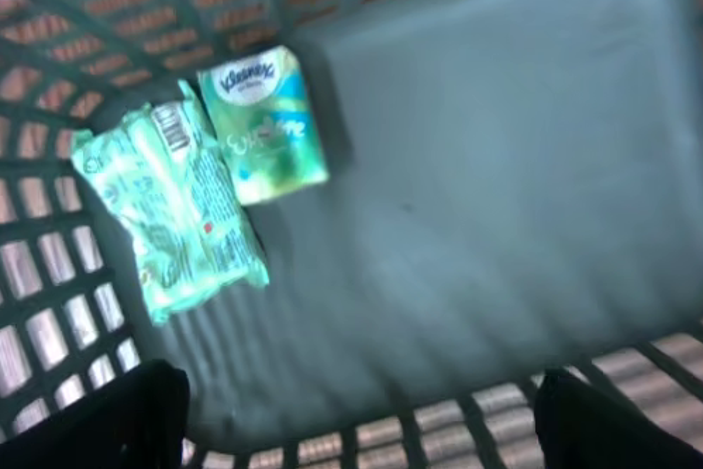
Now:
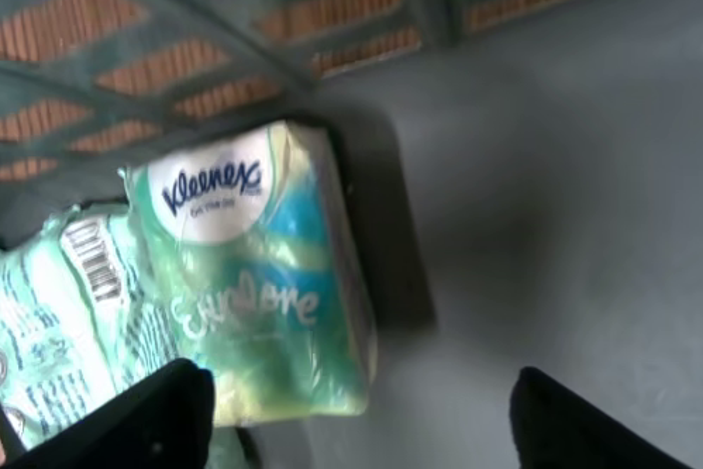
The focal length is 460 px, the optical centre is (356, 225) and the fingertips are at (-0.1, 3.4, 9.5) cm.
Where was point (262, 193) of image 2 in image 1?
[275, 78]
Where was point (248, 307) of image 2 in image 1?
[269, 134]
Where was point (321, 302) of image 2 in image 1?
[306, 125]
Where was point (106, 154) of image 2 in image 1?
[176, 69]
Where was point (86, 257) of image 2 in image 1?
[166, 126]
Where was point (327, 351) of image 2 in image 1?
[309, 149]
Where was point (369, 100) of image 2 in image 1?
[315, 41]
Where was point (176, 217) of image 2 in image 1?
[229, 93]
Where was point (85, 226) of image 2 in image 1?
[165, 108]
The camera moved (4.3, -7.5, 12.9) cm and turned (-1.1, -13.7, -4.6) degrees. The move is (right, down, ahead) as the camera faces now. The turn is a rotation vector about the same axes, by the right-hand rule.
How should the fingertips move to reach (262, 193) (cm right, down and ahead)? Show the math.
In image 1: (275, 78)
Lens distortion: small
With the camera's turn undone = (275, 78) rotated by (1.1, 13.7, 4.6) degrees = (398, 68)
Disparity in x = 398 - 262 = 136 px
Pixels from centre = 398 - 356 = 42 px
Depth = (focal length * move right - pixels from centre * move ahead) / disparity = (460 * 4.3 - 42 * 12.9) / 136 = (1978 - 541.8) / 136 = 1436.2 / 136 = 10.6 cm
Right of the camera = (x - centre x) * depth / focal length = (262 - 356) * 10.6 / 460 = -2.2 cm
Down from the camera = (y - centre y) * depth / focal length = (193 - 225) * 10.6 / 460 = -0.7 cm
From the fingertips = (right, down, depth) - fingertips = (-2.2, -0.7, 10.6) - (-0.1, 3.4, 9.5) = (-2.1, -4.1, 1.1) cm
Is that point where the fingertips would close? no
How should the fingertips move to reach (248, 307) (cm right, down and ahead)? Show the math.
In image 1: (269, 134)
Lens distortion: small
With the camera's turn undone = (269, 134) rotated by (1.1, 13.7, 4.6) degrees = (388, 124)
Disparity in y = 124 - 307 = -183 px
Pixels from centre = 124 - 225 = -101 px
Depth = (focal length * move down - pixels from centre * move ahead) / disparity = (460 * (-7.5) - (-101) * 12.9) / (-183) = (-3450 - (-1302.9)) / (-183) = -2147.1 / (-183) = 11.7 cm
Right of the camera = (x - centre x) * depth / focal length = (248 - 356) * 11.7 / 460 = -2.7 cm
Down from the camera = (y - centre y) * depth / focal length = (307 - 225) * 11.7 / 460 = 2.1 cm
From the fingertips = (right, down, depth) - fingertips = (-2.7, 2.1, 11.7) - (-0.1, 3.4, 9.5) = (-2.6, -1.3, 2.2) cm
Is that point where the fingertips would close? no
